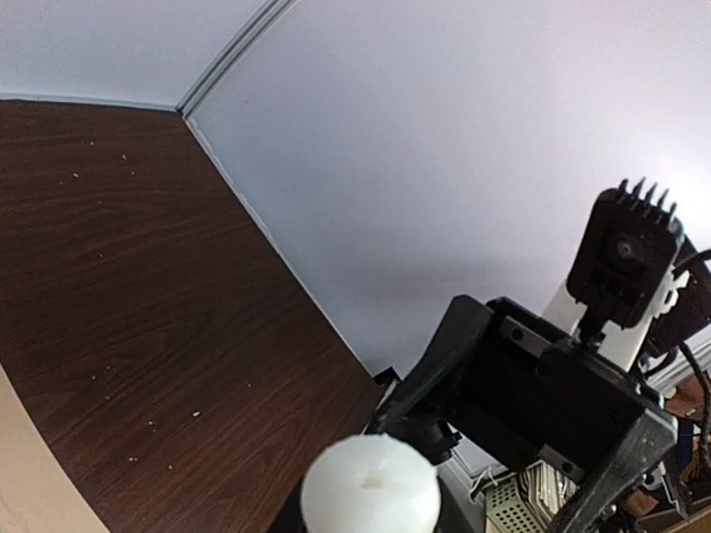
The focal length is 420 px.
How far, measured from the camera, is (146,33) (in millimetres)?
586

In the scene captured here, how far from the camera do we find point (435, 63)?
2.220 ft

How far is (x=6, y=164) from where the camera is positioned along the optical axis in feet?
1.305

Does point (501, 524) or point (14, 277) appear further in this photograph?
point (501, 524)

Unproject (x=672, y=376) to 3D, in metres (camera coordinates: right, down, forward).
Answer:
(0.588, 0.201, 0.619)

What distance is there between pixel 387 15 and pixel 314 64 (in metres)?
0.167

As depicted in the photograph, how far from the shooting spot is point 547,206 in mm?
663

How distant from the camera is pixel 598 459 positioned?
161mm

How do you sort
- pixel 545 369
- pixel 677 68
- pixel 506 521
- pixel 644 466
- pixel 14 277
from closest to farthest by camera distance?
pixel 644 466, pixel 545 369, pixel 14 277, pixel 677 68, pixel 506 521

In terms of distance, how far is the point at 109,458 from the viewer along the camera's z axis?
1.065 ft

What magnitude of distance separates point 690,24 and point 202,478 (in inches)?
39.19

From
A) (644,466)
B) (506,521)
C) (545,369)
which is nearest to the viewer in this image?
(644,466)

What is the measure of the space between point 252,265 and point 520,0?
2.150ft

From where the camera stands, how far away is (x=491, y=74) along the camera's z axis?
2.131 ft

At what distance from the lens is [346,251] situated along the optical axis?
0.799 metres

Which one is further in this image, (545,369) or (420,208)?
(420,208)

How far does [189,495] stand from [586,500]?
38.5 cm

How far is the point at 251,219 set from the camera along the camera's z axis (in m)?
0.781

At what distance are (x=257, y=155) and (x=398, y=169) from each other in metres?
0.292

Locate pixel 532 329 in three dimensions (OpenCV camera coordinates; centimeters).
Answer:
(8.3, 2.9, 18.7)

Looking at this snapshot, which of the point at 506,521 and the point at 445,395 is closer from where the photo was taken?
the point at 445,395

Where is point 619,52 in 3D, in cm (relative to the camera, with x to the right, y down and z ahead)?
(44.6, -36.8, 56.4)

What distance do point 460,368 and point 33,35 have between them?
664 millimetres
